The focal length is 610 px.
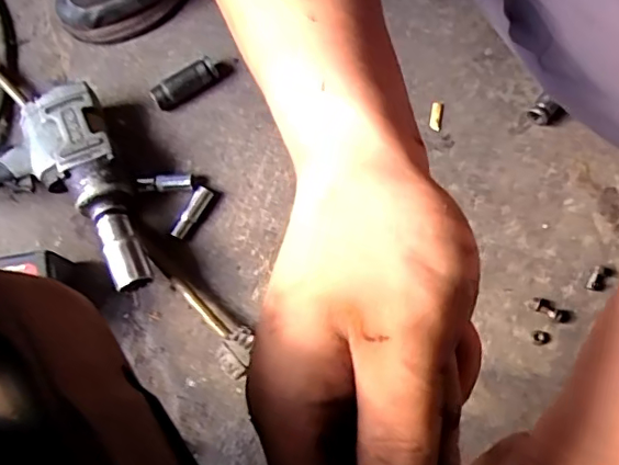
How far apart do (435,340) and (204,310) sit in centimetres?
48.3

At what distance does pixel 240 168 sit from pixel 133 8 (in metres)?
0.265

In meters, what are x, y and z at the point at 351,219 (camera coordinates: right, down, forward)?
(0.014, -0.004, 0.197)

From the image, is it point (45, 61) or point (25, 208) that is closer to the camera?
point (25, 208)

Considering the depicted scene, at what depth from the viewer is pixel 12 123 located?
0.786 metres

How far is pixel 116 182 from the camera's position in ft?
2.187

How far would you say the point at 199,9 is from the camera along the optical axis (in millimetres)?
800

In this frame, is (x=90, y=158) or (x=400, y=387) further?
(x=90, y=158)

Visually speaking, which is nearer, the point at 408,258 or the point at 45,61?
the point at 408,258

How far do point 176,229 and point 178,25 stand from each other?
11.71 inches

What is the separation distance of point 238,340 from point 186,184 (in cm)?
20.4

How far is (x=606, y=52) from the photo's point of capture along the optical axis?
38.1cm

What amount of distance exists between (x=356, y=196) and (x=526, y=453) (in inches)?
5.70

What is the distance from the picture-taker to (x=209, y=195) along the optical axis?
0.696 metres

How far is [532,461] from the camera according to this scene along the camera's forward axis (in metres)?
0.258

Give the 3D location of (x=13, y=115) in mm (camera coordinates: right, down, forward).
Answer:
(-387, -153, 803)

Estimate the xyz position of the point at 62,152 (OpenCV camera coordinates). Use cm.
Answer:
(-26.8, -8.6, 66.4)

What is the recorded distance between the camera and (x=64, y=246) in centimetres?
71.0

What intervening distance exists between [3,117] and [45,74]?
8.2 centimetres

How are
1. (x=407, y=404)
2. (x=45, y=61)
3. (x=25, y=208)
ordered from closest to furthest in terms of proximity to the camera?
1. (x=407, y=404)
2. (x=25, y=208)
3. (x=45, y=61)

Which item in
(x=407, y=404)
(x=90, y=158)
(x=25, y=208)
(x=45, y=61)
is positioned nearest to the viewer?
(x=407, y=404)

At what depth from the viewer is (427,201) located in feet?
0.642

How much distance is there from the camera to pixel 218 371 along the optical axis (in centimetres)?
63.8
